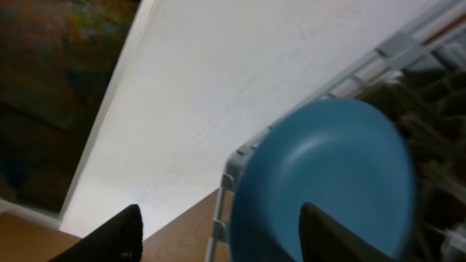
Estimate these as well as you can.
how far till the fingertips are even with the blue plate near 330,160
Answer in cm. Roughly 16.5 cm.
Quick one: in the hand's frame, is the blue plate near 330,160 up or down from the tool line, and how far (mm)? Down 71 mm.
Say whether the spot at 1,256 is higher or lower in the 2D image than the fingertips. Lower.
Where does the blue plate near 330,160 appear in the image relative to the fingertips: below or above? Above.
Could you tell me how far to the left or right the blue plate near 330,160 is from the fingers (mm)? Right 124 mm.
